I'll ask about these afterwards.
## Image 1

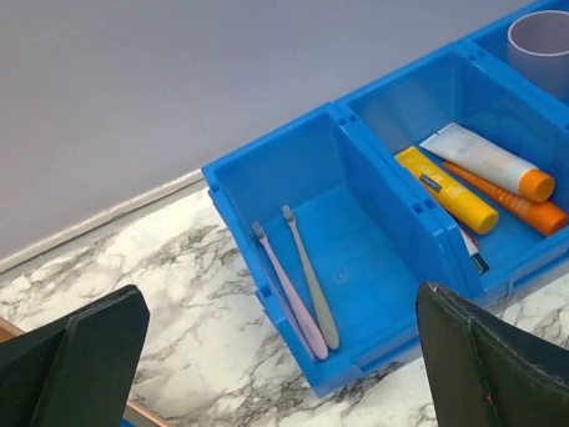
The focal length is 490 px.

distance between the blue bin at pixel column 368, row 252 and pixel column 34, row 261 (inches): 17.4
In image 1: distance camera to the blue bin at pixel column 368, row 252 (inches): 20.2
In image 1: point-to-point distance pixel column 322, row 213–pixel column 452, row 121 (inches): 7.5
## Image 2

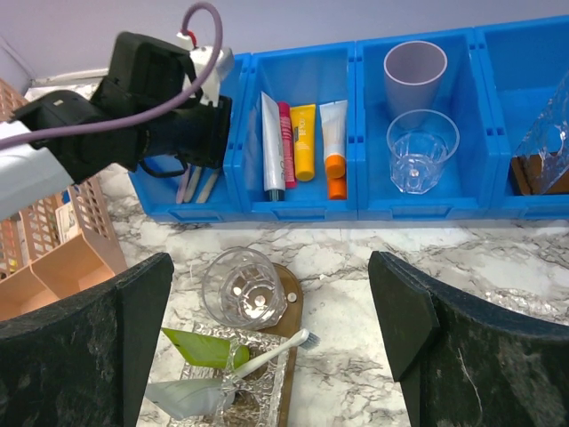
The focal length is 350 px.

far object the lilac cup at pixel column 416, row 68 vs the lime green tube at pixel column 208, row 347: lilac cup
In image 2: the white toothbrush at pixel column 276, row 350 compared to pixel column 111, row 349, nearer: pixel column 111, row 349
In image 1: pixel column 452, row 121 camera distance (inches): 22.7
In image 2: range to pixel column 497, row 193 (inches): 15.5
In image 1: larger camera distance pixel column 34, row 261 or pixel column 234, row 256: pixel column 34, row 261
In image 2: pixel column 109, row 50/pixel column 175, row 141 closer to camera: pixel column 175, row 141
